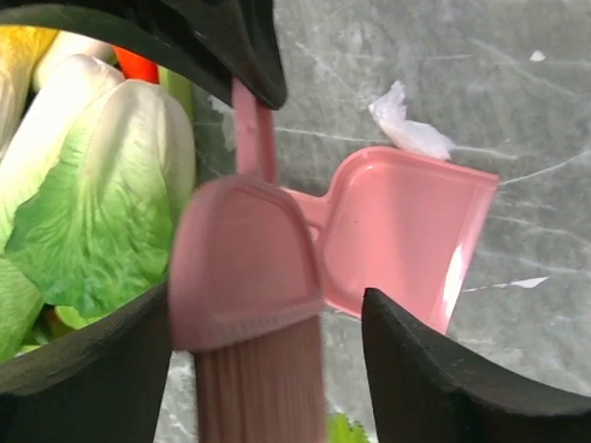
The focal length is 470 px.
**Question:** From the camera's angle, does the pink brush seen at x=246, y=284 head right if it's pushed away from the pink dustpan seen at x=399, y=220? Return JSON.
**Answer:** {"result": "no"}

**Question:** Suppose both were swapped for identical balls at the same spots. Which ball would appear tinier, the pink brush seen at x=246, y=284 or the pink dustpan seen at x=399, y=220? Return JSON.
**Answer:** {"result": "the pink dustpan"}

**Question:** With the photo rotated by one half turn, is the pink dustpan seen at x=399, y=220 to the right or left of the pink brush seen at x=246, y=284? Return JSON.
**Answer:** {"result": "left"}

